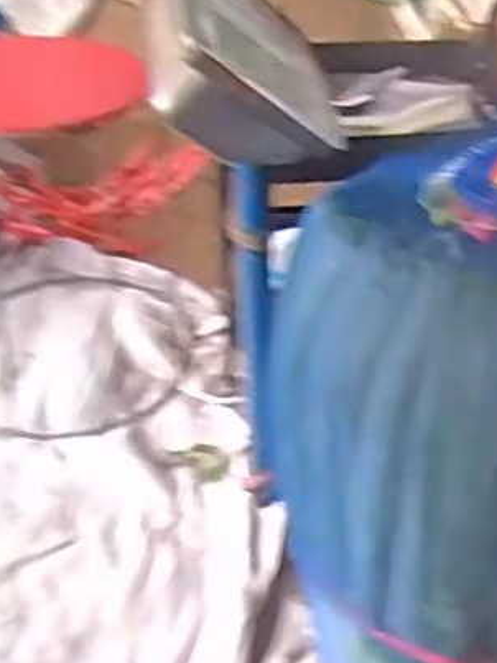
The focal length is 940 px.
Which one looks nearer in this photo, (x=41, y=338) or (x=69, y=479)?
(x=69, y=479)

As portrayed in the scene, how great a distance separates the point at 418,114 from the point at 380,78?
0.20 meters

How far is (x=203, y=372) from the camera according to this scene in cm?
134.6

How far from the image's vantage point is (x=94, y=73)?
1.30 metres

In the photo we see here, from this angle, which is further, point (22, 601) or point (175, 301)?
point (175, 301)

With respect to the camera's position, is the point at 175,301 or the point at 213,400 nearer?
the point at 213,400

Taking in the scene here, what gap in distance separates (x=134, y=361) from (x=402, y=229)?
0.84m

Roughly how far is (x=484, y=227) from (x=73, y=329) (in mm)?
890

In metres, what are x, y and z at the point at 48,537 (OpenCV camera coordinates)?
(-0.228, 0.235, 1.131)

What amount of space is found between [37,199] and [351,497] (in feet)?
3.72

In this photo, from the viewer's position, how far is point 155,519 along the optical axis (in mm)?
1156

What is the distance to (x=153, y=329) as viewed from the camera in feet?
4.55

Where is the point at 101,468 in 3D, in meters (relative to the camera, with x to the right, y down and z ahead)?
(-0.180, 0.167, 1.199)

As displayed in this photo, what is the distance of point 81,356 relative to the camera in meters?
1.31

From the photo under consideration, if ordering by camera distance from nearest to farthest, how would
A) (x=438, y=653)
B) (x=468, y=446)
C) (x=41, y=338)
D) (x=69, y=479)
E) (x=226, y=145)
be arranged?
(x=468, y=446) → (x=438, y=653) → (x=226, y=145) → (x=69, y=479) → (x=41, y=338)

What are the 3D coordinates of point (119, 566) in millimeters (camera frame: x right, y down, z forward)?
(-146, 268, 1120)

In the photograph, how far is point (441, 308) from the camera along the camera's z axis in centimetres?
52.0

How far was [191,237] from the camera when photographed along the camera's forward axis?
1.62 meters

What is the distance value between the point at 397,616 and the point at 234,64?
0.39 m

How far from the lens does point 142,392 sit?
4.353 ft

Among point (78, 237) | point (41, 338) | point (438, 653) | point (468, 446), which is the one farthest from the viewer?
point (78, 237)

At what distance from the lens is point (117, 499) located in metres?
1.17

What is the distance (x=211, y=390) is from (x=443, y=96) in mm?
510
